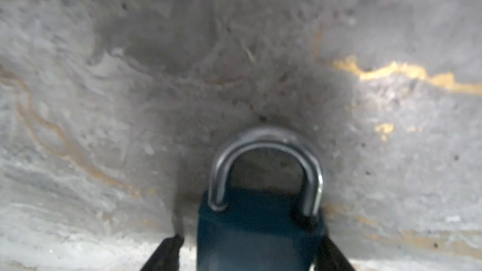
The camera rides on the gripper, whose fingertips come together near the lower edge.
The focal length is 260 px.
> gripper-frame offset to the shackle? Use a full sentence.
The move that takes the tool tip to the shackle, in its own frame, is 6 millimeters right, 48 millimeters up and 0 millimeters back.
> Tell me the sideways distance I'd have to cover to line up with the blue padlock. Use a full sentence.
Seen from the wrist camera, the blue padlock is offset from the fingertips by 5 millimeters right.
